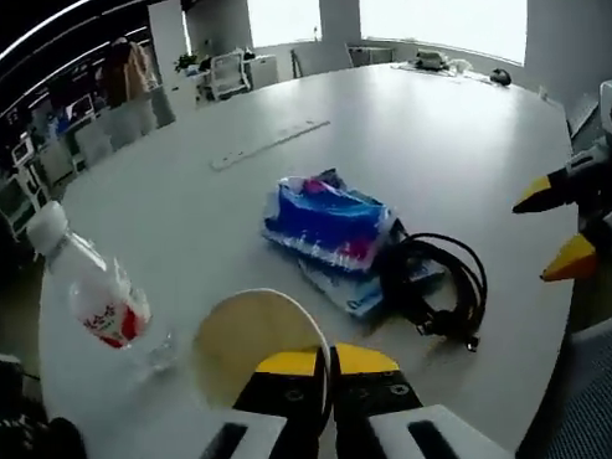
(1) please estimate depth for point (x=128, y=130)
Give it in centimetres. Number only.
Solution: 82.0
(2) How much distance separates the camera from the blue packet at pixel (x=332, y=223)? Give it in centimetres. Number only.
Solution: 26.8
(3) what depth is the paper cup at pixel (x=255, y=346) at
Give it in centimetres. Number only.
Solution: 11.0
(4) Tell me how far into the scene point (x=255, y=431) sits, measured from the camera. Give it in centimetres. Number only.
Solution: 4.9
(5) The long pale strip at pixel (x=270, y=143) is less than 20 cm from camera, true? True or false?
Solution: False
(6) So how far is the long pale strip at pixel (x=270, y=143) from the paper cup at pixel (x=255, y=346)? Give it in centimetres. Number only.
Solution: 48.5
